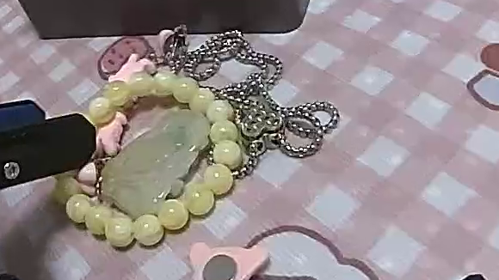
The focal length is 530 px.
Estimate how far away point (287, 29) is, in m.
0.21
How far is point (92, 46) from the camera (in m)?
0.24
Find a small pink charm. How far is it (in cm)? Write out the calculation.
Location: (224, 270)
Edges: (192, 268), (257, 272)
Apparent size = √((257 - 192)² + (272 - 268)²) = 65 px
Real size ≈ 1.9 cm
Depth = focal length × real size / apparent size = 530 × 1.9 / 65 = 15.5 cm
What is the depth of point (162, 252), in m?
0.16
